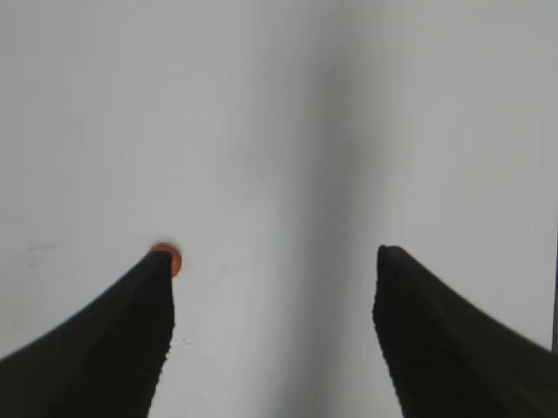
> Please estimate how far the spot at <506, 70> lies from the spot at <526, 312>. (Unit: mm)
209 mm.
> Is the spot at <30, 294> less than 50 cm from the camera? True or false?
True.
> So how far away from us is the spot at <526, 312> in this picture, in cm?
37.4 cm.
